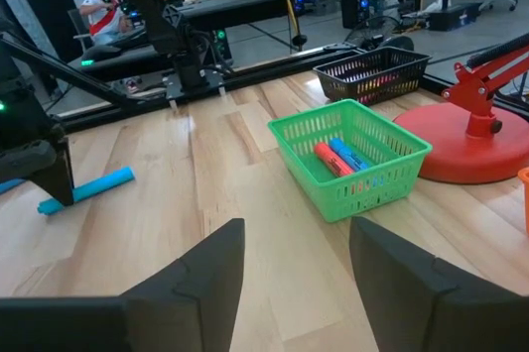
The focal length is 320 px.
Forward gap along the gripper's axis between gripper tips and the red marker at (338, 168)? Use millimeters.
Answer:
233 millimeters.
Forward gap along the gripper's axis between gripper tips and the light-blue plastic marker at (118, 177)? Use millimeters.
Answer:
316 millimeters.
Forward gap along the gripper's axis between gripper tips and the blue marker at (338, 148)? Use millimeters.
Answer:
274 millimeters.
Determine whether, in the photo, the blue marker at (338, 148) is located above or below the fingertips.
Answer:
Above.
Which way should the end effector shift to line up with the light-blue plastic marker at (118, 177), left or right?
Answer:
Left.
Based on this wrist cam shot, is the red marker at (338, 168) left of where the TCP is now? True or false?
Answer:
False.
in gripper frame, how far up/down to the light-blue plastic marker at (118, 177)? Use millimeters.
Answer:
102 millimeters down.
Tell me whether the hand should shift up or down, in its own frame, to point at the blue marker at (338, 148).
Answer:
Down.
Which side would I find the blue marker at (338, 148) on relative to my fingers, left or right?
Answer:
Right.
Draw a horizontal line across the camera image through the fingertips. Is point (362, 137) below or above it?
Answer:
Above.
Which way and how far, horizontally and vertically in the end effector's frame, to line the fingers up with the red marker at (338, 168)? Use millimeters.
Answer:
65 millimeters right, then 58 millimeters down.
